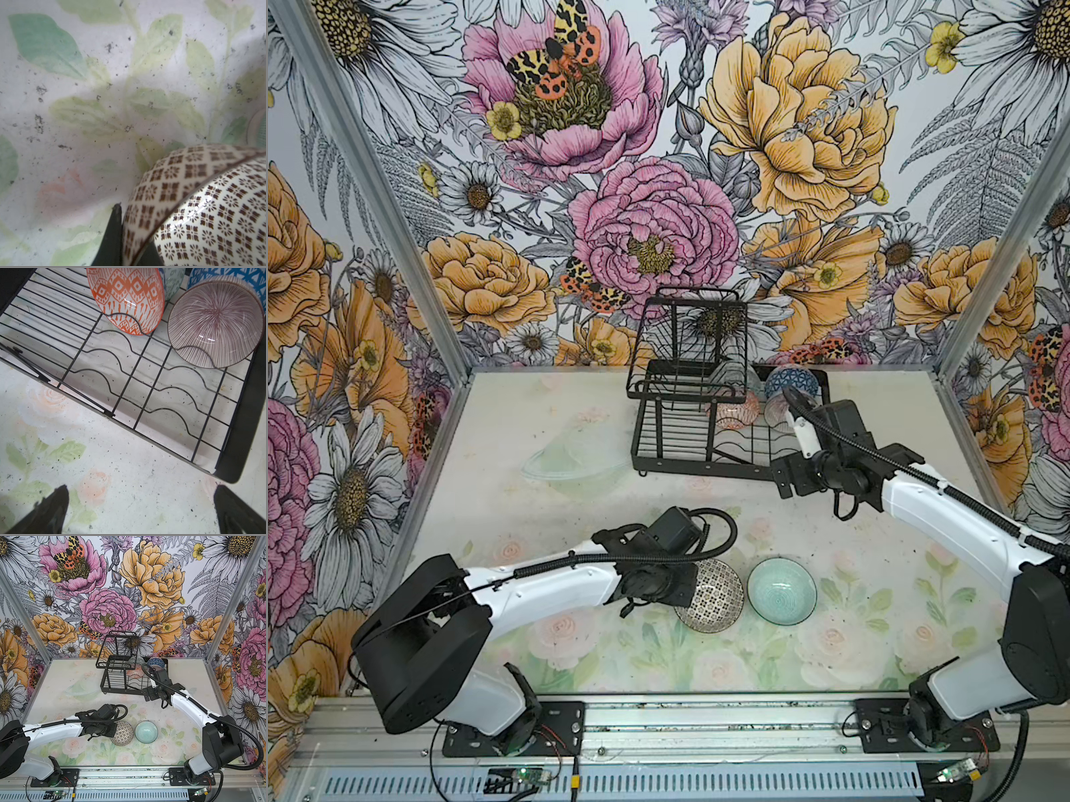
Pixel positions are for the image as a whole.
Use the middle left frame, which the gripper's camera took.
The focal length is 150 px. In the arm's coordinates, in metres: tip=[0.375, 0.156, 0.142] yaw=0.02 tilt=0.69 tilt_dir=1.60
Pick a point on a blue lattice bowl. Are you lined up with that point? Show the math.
Blue lattice bowl: at (256, 281)
Going straight down, the gripper lands at: (141, 466)
Offset right in the image ~ 0.172 m
Offset up in the image ~ 0.246 m
Image right, in the arm's axes = (cos(yaw), sin(yaw)) = (cos(0.02), sin(0.02)) = (1.000, 0.020)
Image up, in the arm's axes = (-sin(yaw), cos(yaw)) = (-0.020, 1.000)
Move = offset right * image right + offset up * image up = 0.172 * (1.000, 0.020) + 0.246 * (-0.020, 1.000) = (0.167, 0.249) m
Goal = tip + move = (0.375, 0.156) + (0.167, 0.249) = (0.542, 0.405) m
Length of the move = sqrt(0.167**2 + 0.249**2) = 0.300 m
Lined up (within 0.02 m)? 0.300 >= 0.02, so no
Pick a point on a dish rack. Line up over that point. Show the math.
Dish rack: at (256, 406)
Going straight down, the gripper lands at: (141, 466)
Offset right in the image ~ 0.138 m
Offset up in the image ~ 0.069 m
Image right, in the arm's axes = (cos(yaw), sin(yaw)) = (cos(0.02), sin(0.02)) = (1.000, 0.020)
Image up, in the arm's axes = (-sin(yaw), cos(yaw)) = (-0.020, 1.000)
Move = offset right * image right + offset up * image up = 0.138 * (1.000, 0.020) + 0.069 * (-0.020, 1.000) = (0.137, 0.072) m
Goal = tip + move = (0.375, 0.156) + (0.137, 0.072) = (0.512, 0.228) m
Length of the move = sqrt(0.137**2 + 0.072**2) = 0.155 m
Lined up to begin with (within 0.02 m)? 0.155 >= 0.02, so no
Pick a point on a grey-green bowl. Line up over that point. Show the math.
Grey-green bowl: at (174, 279)
Going straight down, the gripper lands at: (141, 466)
Offset right in the image ~ 0.051 m
Offset up in the image ~ 0.250 m
Image right, in the arm's axes = (cos(yaw), sin(yaw)) = (cos(0.02), sin(0.02)) = (1.000, 0.020)
Image up, in the arm's axes = (-sin(yaw), cos(yaw)) = (-0.020, 1.000)
Move = offset right * image right + offset up * image up = 0.051 * (1.000, 0.020) + 0.250 * (-0.020, 1.000) = (0.046, 0.251) m
Goal = tip + move = (0.375, 0.156) + (0.046, 0.251) = (0.421, 0.407) m
Length of the move = sqrt(0.046**2 + 0.251**2) = 0.255 m
Lined up to begin with (within 0.02 m)? 0.255 >= 0.02, so no
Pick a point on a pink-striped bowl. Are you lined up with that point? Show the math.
Pink-striped bowl: at (214, 322)
Going straight down, the gripper lands at: (141, 466)
Offset right in the image ~ 0.113 m
Offset up in the image ~ 0.196 m
Image right, in the arm's axes = (cos(yaw), sin(yaw)) = (cos(0.02), sin(0.02)) = (1.000, 0.020)
Image up, in the arm's axes = (-sin(yaw), cos(yaw)) = (-0.020, 1.000)
Move = offset right * image right + offset up * image up = 0.113 * (1.000, 0.020) + 0.196 * (-0.020, 1.000) = (0.109, 0.198) m
Goal = tip + move = (0.375, 0.156) + (0.109, 0.198) = (0.484, 0.354) m
Length of the move = sqrt(0.109**2 + 0.198**2) = 0.226 m
Lined up (within 0.02 m)? 0.226 >= 0.02, so no
